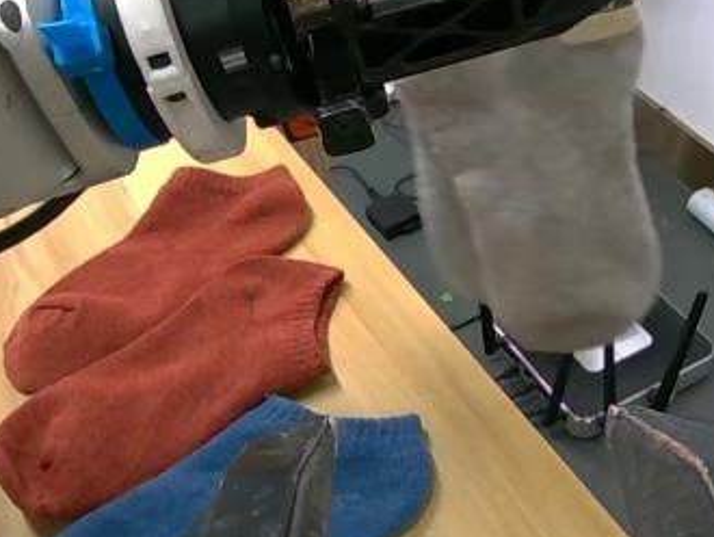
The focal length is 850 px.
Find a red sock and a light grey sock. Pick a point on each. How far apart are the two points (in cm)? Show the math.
Red sock: at (210, 219), depth ≈ 46.3 cm
Light grey sock: at (483, 118), depth ≈ 24.7 cm
Offset across the image ≈ 13.0 cm
Depth offset = 46.3 − 24.7 = 21.6 cm
Straight-line distance = √(offset across the image² + depth offset²) = √(13.0² + 21.6²) = 25.2 cm
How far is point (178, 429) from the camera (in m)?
0.369
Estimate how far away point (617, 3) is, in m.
0.200
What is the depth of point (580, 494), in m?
0.325
